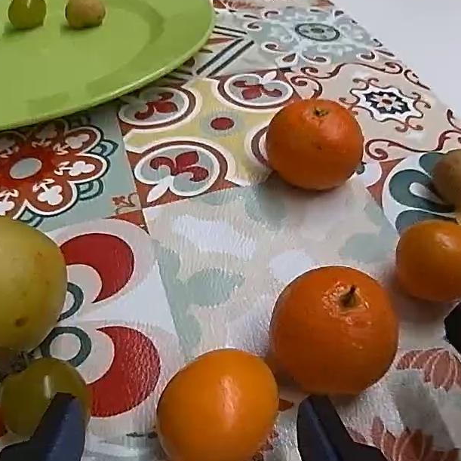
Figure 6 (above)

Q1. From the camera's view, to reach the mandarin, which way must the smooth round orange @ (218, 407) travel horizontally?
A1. right

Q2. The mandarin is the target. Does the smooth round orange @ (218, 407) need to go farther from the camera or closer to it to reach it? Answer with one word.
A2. farther

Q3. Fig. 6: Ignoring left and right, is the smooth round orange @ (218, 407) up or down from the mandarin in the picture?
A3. down

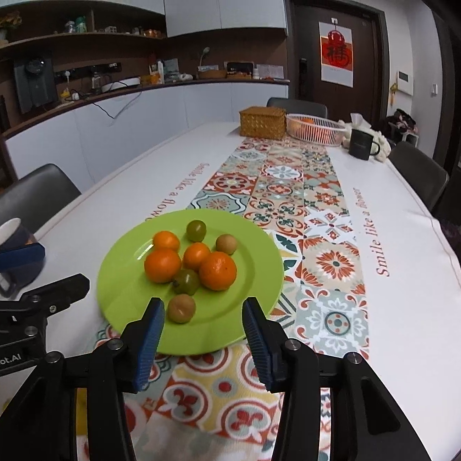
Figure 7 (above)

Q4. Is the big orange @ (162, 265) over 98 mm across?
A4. No

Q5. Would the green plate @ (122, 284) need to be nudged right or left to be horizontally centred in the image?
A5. right

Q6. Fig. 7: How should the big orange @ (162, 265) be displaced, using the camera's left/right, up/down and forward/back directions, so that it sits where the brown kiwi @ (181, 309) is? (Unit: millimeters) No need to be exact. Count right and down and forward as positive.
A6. +23, +39, -28

